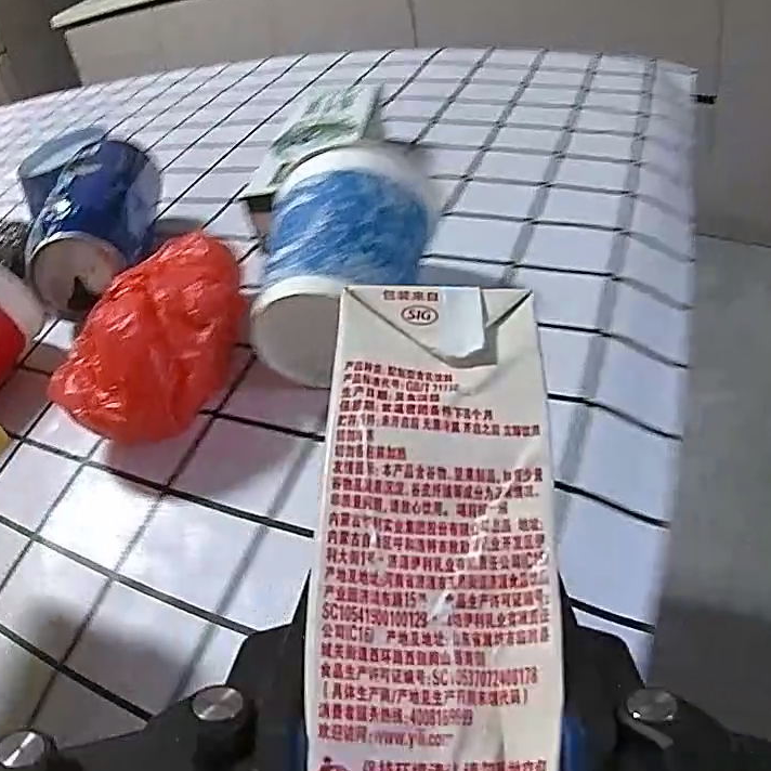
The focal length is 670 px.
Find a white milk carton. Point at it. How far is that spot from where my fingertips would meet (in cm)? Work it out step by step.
Where the fingertips would meet: at (433, 593), depth ~ 12.9 cm
White milk carton: at (435, 689), depth ~ 8.4 cm
Ahead = object depth - fingertip depth = 8.4 - 12.9 = -4.5 cm
Right of the fingertips ~ 0.0 cm
Down from the fingertips ~ 0.1 cm
Distance = sqrt(ahead**2 + right**2 + down**2) = sqrt((-4.5)**2 + 0.0**2 + 0.1**2) = 4.5 cm
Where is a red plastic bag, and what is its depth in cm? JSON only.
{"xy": [153, 347], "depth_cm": 22.2}
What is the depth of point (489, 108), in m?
0.42
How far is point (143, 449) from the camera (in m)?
0.24
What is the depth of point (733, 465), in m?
1.20
